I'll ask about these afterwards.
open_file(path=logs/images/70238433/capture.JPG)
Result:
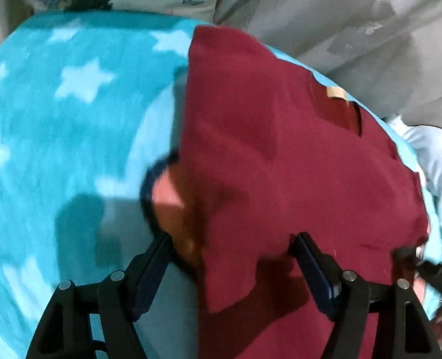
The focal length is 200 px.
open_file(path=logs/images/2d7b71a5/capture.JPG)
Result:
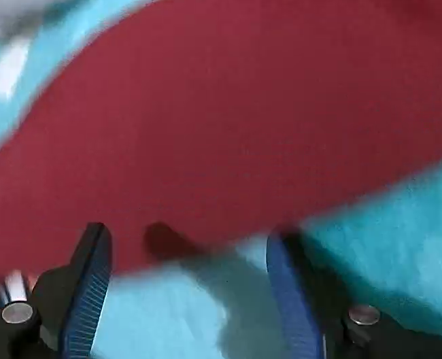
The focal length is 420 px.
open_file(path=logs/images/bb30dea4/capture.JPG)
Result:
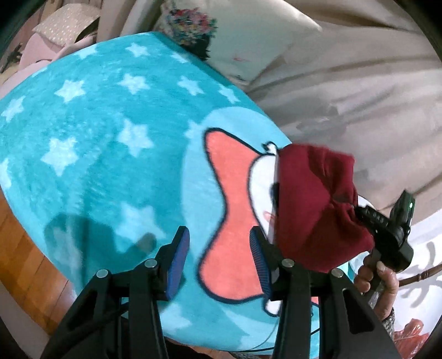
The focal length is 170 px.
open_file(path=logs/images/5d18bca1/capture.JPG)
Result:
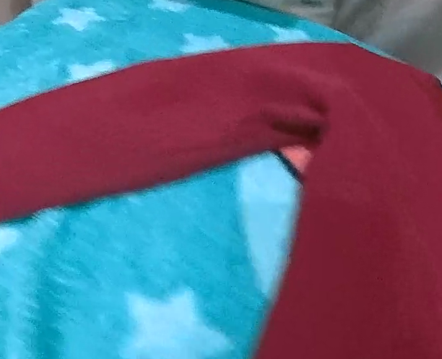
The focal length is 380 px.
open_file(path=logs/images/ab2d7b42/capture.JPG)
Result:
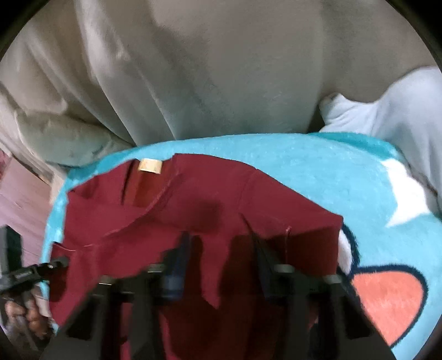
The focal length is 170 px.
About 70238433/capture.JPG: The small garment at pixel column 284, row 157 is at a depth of one hundred thirty-one millimetres.
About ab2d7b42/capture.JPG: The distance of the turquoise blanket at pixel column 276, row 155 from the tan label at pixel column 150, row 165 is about one hundred sixty millimetres.
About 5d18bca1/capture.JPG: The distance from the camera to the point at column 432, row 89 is three hundred sixty-nine millimetres.
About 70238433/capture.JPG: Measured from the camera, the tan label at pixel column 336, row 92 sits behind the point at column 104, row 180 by ninety-six millimetres.
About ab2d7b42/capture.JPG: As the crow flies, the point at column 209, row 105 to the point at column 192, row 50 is ninety-six millimetres.
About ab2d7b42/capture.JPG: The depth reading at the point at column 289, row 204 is one hundred thirty-two millimetres.
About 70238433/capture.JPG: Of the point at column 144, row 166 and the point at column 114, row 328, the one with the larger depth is the point at column 144, row 166.
